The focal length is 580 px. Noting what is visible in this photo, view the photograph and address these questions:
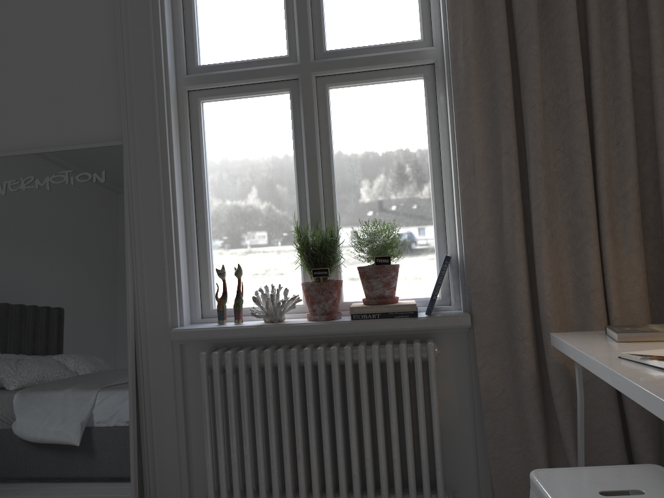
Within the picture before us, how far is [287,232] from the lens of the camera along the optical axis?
227 centimetres

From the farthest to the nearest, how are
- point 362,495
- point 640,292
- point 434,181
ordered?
point 434,181
point 362,495
point 640,292

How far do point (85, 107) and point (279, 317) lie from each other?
3.71 ft

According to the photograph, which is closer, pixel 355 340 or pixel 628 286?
pixel 628 286

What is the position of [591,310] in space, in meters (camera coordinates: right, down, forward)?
(0.83, 0.21, 1.84)

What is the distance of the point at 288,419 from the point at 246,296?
52cm

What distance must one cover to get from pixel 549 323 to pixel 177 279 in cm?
134

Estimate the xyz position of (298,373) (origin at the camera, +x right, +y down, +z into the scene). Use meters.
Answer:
(-0.12, 0.44, 2.01)

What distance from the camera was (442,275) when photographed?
197 centimetres

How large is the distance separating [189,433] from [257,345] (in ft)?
1.42

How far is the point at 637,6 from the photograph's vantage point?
1.91 meters

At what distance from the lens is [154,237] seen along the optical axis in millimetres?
2195

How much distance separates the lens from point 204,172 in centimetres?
230

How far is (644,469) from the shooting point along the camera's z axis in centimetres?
129

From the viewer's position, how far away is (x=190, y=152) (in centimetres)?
228

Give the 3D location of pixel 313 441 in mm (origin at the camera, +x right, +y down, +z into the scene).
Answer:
(-64, 674, 1990)

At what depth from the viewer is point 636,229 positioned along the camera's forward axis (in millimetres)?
1841

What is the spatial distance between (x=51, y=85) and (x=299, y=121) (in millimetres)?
1000

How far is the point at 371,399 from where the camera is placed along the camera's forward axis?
2095 mm

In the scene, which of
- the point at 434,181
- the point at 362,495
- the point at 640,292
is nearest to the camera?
the point at 640,292

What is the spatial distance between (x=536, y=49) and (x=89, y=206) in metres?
1.71

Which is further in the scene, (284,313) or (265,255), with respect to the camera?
(265,255)

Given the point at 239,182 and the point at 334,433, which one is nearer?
the point at 334,433
